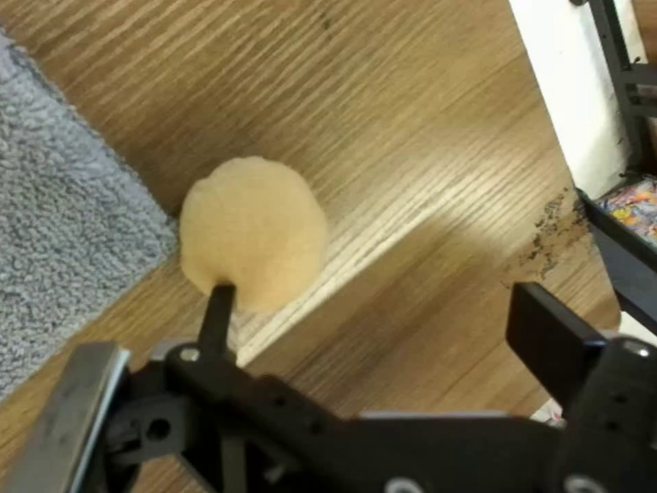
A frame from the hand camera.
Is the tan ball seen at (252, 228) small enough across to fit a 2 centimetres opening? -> No.
